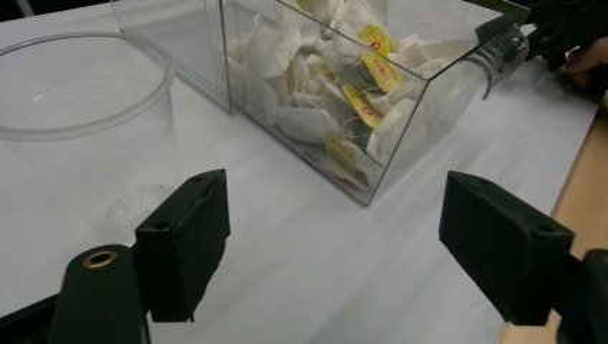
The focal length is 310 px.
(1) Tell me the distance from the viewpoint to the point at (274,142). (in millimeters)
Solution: I'd say 240 mm.
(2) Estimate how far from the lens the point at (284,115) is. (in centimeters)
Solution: Close to 21.6 cm.
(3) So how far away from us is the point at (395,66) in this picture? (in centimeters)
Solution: It's roughly 13.4 cm from the lens.
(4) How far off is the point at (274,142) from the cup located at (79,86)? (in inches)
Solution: Somewhere around 5.0 in.
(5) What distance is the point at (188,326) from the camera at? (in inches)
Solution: Looks like 5.9 in.
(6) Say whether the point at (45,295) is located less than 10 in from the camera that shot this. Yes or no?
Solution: Yes
